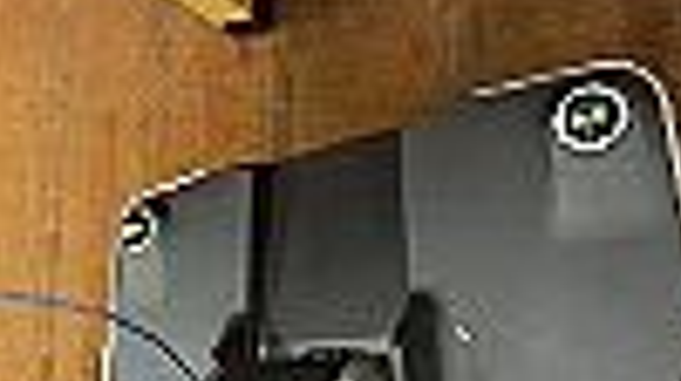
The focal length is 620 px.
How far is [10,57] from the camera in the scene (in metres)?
1.547

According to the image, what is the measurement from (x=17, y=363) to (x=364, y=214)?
109.9cm

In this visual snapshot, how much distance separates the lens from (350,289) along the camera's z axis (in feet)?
2.015

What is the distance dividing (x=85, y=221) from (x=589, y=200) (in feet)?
3.528

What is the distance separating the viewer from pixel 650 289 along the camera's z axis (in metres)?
0.460

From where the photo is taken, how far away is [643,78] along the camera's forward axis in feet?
1.668

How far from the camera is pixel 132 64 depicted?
1280 mm

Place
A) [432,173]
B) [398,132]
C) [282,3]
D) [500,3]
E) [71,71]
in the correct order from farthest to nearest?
[71,71] > [282,3] > [500,3] > [398,132] > [432,173]

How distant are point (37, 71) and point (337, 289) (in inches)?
46.49

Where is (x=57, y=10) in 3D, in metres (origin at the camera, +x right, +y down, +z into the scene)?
(-0.673, -0.430, 1.465)

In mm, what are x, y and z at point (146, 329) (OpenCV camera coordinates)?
(-226, 163, 696)

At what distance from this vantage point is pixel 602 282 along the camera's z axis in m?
0.477

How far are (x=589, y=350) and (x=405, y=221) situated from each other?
0.664 feet

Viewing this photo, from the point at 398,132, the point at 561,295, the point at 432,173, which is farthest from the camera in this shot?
the point at 398,132

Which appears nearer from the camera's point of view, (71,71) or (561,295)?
(561,295)

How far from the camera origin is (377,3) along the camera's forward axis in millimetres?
989

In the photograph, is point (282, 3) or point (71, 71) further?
point (71, 71)

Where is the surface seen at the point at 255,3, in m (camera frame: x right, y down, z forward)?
(-0.153, -0.335, 1.120)

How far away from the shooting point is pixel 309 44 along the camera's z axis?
1044mm

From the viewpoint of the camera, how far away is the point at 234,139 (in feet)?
3.586

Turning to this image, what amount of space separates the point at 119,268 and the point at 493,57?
1.899 ft

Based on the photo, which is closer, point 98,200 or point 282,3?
point 282,3

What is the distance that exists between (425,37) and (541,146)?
1.473 ft
